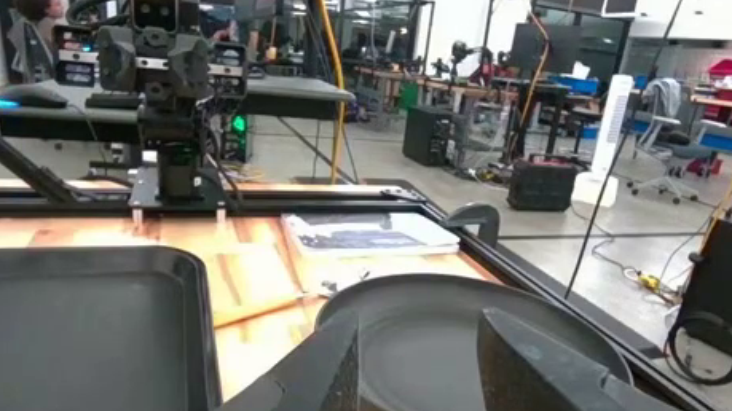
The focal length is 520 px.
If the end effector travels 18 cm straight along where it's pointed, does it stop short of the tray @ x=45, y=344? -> yes
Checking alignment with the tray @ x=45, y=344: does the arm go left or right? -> left
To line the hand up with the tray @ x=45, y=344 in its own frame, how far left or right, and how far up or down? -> left: 27.4 cm and down: 16.7 cm
